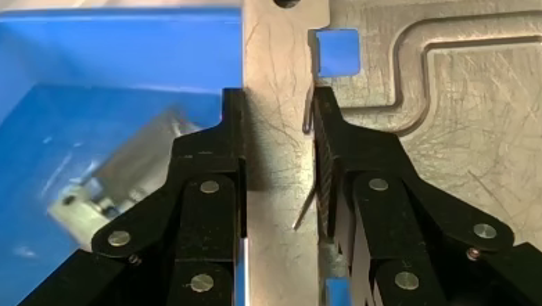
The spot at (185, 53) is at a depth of 39.8 cm.
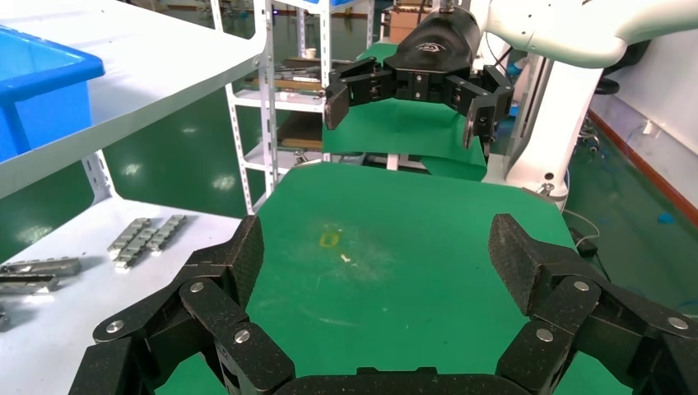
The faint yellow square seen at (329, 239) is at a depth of 67.3 cm.
